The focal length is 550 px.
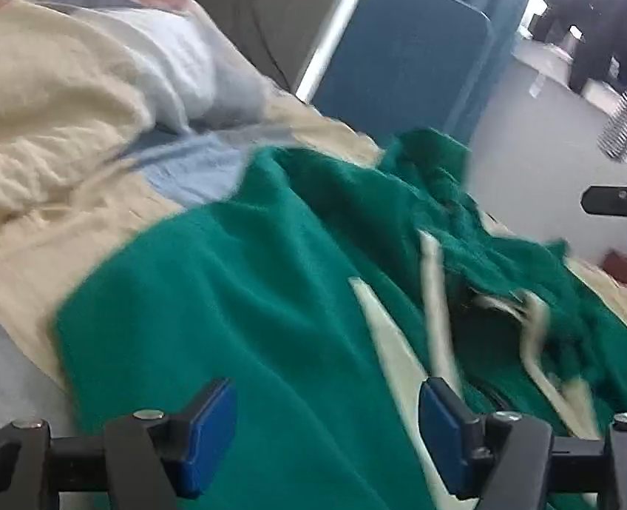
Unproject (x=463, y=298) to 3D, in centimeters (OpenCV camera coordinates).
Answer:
(12.6, 3.7, 46.0)

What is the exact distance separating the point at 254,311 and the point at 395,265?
17.1 cm

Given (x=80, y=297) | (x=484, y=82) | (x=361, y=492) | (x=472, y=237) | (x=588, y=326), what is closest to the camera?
(x=361, y=492)

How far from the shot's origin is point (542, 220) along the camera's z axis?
2.494m

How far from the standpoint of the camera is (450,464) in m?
0.107

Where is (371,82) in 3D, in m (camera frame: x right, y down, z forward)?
(0.155, -0.466, 1.456)

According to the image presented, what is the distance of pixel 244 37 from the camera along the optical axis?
1.472m

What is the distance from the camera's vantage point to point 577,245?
250.4 centimetres

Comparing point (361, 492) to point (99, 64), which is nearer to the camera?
point (361, 492)

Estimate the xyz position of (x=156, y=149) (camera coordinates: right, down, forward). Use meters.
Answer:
(-0.155, -0.103, 0.529)

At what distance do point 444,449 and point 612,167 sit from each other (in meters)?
2.664

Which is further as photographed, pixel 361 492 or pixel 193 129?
pixel 193 129

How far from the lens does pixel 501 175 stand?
96.95 inches

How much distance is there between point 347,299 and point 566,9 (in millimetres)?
1703

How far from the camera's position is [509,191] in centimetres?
247.9

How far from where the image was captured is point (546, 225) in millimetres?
2501

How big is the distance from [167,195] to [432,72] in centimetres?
112.1

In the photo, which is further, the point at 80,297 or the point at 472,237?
the point at 472,237

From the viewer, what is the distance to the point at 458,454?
0.339 feet

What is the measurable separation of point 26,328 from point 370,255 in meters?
0.276

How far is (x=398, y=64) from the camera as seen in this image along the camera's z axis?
56.42 inches

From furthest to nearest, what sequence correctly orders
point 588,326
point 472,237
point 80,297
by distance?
point 472,237 > point 588,326 > point 80,297

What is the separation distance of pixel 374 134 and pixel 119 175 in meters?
1.100
